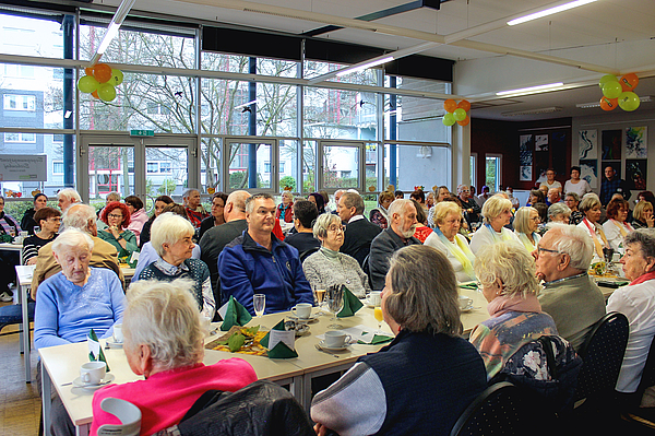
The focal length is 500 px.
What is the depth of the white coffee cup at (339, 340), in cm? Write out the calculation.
Opposite edges: (324, 339), (351, 339)
Real size ≈ 12.8 cm
Size in the image = 351 - 324 = 27 px
Depth = focal length · real size / size in the image = 500 · 12.8 / 27 = 237.0 cm
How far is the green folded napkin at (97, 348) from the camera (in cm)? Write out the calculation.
Opposite edges: (91, 329), (106, 371)
Real size ≈ 18.8 cm
Size in the image = √((106 - 91)² + (371 - 329)²) = 45 px
Depth = focal length · real size / size in the image = 500 · 18.8 / 45 = 208.9 cm
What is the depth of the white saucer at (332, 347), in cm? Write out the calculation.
Opposite edges: (317, 344), (347, 346)
Real size ≈ 14.1 cm
Size in the image = √((347 - 317)² + (346 - 344)²) = 30 px
Depth = focal length · real size / size in the image = 500 · 14.1 / 30 = 235.0 cm
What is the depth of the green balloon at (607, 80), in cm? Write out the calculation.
Opposite edges: (598, 84), (616, 76)
Real size ≈ 36.1 cm
Size in the image = √((616 - 598)² + (84 - 76)²) = 20 px
Depth = focal length · real size / size in the image = 500 · 36.1 / 20 = 902.5 cm
